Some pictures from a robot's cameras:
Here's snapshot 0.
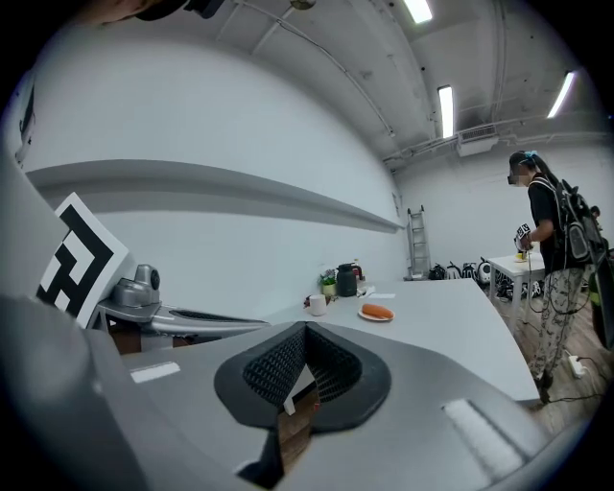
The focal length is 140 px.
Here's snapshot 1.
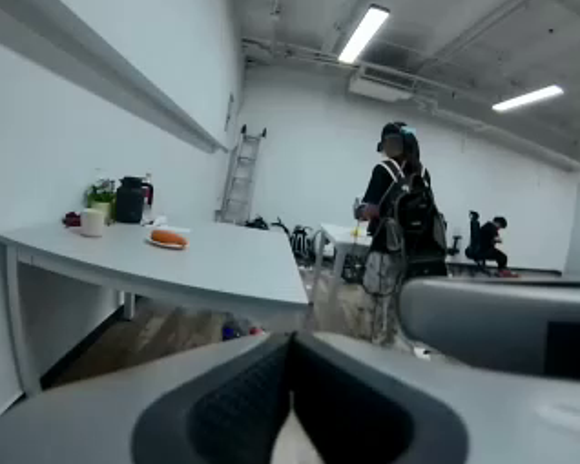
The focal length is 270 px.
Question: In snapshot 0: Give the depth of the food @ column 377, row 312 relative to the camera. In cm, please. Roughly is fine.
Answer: 54

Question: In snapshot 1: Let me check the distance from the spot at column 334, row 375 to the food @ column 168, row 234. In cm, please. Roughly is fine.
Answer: 100

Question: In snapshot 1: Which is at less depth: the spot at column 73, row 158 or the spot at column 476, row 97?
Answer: spot at column 73, row 158

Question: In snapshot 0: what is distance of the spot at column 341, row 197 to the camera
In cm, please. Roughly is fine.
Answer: 117

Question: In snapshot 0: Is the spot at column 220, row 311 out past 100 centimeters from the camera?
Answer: no

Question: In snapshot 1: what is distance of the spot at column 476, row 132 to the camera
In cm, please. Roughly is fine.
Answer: 444

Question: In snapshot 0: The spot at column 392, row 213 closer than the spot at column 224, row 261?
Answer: no

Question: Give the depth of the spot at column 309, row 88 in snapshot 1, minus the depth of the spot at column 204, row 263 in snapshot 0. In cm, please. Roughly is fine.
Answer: 352

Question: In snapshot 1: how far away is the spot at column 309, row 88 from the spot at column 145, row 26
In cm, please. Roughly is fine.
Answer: 357

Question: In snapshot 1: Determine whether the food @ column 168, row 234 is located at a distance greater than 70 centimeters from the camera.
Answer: yes

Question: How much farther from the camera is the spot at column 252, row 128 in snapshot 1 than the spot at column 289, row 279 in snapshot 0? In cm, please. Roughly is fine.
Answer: 319

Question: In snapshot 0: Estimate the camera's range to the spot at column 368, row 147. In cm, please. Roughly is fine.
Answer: 222

